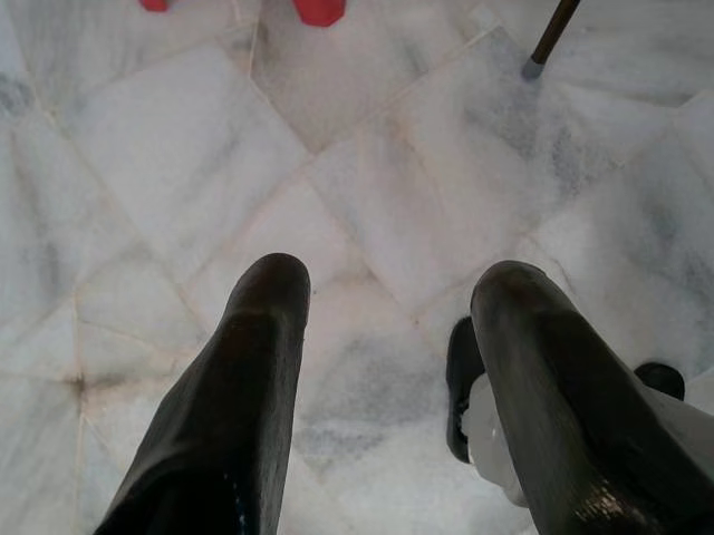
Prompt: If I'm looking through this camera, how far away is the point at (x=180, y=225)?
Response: 69.8 centimeters

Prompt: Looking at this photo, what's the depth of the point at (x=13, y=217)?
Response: 74.1 centimeters

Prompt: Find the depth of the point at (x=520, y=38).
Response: 65.7 centimeters

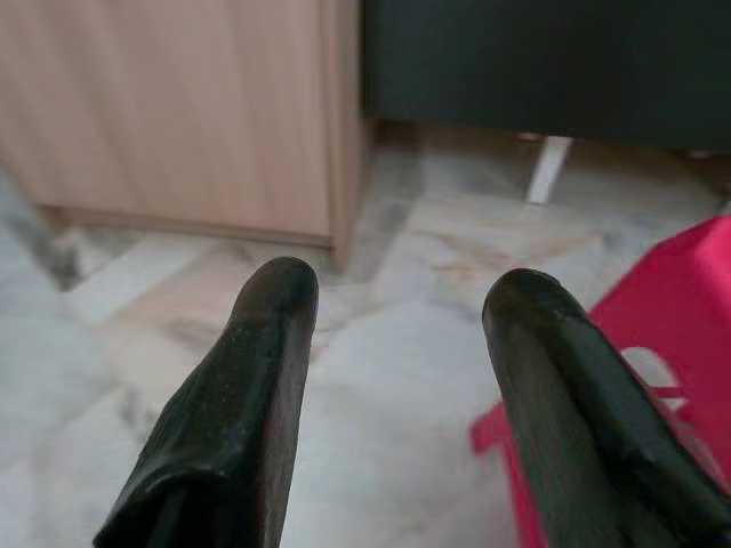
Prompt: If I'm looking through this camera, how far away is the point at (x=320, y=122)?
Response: 62.9 centimeters

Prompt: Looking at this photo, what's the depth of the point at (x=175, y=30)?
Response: 55.7 centimeters

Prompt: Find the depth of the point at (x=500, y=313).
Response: 9.6 centimeters

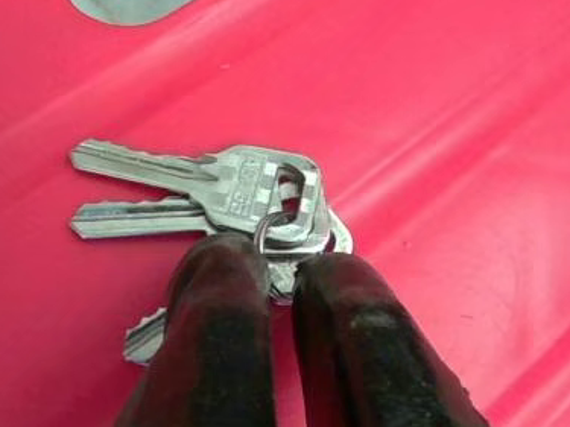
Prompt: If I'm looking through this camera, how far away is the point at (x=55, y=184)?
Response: 10.8 centimeters

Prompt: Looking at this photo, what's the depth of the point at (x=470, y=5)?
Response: 14.1 centimeters

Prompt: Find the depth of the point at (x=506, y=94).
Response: 13.7 centimeters

